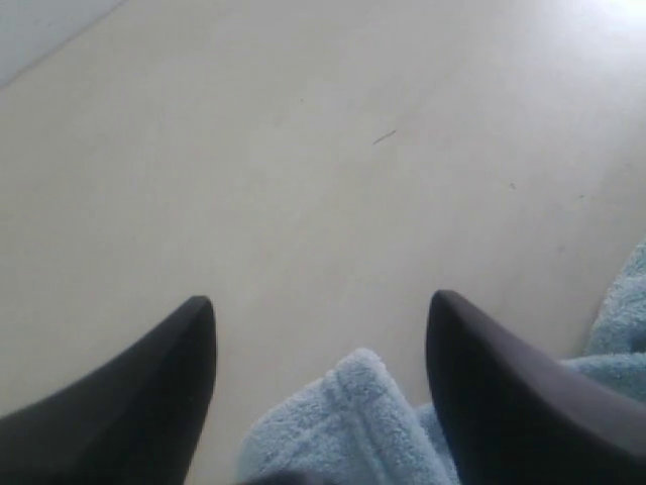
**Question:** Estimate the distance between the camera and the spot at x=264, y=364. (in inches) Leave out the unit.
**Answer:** 9.3

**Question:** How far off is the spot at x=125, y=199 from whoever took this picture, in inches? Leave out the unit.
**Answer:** 11.4

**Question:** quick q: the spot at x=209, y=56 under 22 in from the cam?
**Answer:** Yes

